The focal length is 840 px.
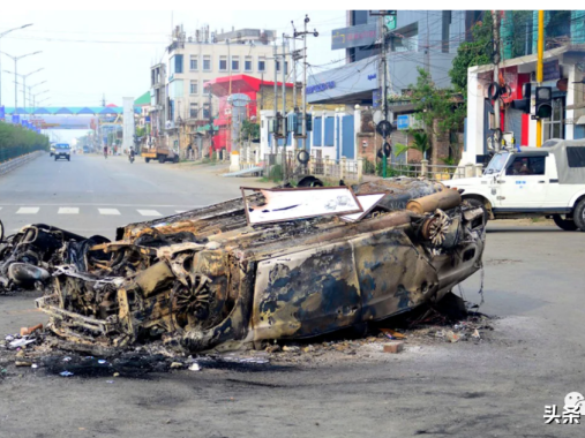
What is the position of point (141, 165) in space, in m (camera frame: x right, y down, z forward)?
(-13.81, -4.90, 77.15)

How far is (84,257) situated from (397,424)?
399cm

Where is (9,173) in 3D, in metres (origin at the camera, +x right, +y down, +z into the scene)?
(-17.48, -2.82, 52.31)

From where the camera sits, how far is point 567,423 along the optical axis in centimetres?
528

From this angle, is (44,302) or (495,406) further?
(44,302)

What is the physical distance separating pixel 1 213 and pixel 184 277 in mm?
16244

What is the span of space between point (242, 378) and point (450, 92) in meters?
33.4

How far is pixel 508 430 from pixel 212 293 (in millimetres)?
2693

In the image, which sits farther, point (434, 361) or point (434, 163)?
point (434, 163)

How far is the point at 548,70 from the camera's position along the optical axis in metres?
29.0

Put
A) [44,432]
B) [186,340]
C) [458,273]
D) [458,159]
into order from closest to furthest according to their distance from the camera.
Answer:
[44,432] < [186,340] < [458,273] < [458,159]

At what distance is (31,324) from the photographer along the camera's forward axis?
8473 millimetres

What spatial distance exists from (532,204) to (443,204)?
10.2 m

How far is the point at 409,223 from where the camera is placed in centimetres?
778

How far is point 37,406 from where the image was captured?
5537 millimetres

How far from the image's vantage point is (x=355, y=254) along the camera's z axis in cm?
725

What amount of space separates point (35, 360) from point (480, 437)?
12.0 ft

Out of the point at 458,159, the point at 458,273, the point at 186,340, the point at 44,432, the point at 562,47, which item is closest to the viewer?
the point at 44,432

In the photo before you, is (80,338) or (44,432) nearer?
(44,432)

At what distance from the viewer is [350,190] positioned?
796cm

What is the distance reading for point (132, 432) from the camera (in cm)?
501

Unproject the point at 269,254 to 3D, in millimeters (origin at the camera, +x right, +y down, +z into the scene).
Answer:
(-190, 290, 6952)

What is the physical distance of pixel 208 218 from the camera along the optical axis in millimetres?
8845
